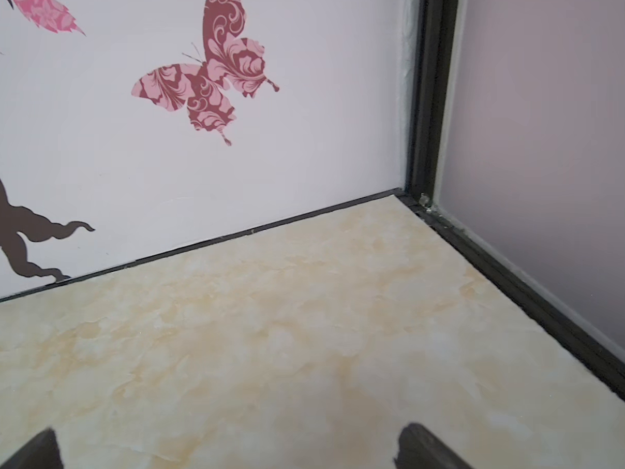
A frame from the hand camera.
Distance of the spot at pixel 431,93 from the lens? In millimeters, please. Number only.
513

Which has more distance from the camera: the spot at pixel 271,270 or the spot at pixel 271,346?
spot at pixel 271,270

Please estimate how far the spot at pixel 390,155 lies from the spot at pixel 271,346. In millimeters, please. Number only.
346

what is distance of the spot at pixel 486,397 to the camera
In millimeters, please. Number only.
295

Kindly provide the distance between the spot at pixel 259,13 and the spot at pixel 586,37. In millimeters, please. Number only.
308

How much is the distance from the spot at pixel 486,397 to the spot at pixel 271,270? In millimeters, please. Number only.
235

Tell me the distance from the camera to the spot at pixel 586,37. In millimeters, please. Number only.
353

